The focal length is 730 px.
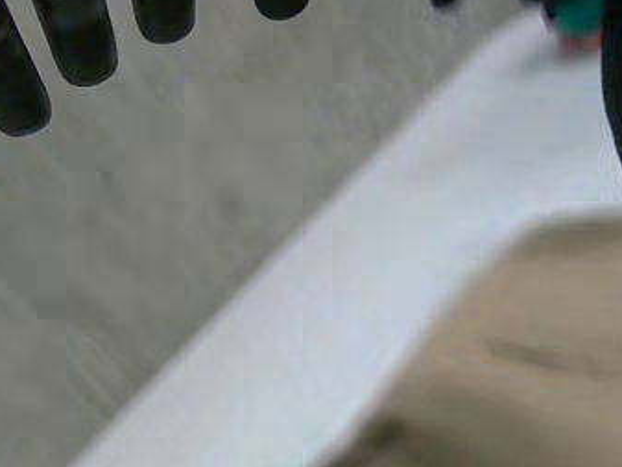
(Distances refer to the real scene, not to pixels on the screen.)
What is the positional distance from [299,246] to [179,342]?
0.151 metres

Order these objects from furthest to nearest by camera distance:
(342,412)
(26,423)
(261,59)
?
(261,59)
(26,423)
(342,412)

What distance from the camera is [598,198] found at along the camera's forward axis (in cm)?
44.5

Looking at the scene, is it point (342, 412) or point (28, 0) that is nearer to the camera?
point (342, 412)

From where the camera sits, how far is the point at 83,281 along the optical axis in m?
0.640

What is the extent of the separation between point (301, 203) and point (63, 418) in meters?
0.317

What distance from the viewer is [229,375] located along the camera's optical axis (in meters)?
0.564

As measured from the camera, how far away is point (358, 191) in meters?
0.749

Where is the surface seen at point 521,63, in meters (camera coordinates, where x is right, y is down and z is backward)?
(0.213, -0.171, -0.751)

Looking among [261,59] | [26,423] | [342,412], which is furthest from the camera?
[261,59]

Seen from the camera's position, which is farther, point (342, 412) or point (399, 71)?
point (399, 71)

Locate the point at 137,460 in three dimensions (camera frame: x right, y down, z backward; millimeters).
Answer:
(-134, 175, -543)

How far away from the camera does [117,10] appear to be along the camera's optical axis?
0.667 m

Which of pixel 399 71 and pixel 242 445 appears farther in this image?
pixel 399 71

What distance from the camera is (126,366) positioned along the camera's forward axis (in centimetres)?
65.6

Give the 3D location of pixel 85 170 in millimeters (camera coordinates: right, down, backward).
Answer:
(-200, -55, -647)

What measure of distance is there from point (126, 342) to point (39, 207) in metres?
0.142

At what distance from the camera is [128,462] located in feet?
1.804

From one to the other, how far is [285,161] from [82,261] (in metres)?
0.233

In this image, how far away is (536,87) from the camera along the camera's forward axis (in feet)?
2.205

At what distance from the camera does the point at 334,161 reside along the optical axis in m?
0.791

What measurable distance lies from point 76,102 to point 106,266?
0.481 feet

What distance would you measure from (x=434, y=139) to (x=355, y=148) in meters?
0.106
